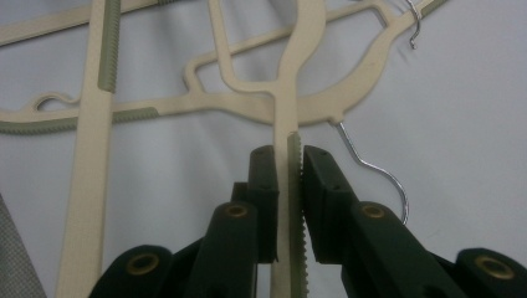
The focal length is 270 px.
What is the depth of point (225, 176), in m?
0.159
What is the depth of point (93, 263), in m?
0.080
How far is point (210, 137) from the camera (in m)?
0.163
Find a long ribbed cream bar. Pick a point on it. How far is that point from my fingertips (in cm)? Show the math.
Where the fingertips would meet: pixel (284, 164), depth ≈ 11.2 cm
Long ribbed cream bar: pixel (80, 273), depth ≈ 7.9 cm
Forward = object depth - fingertip depth = 7.9 - 11.2 = -3.3 cm
Right of the fingertips ≈ -6.2 cm
Down from the fingertips ≈ 3.0 cm
Distance = sqrt(forward^2 + right^2 + down^2) = sqrt((-3.3)^2 + (-6.2)^2 + 3.0^2) = 7.6 cm
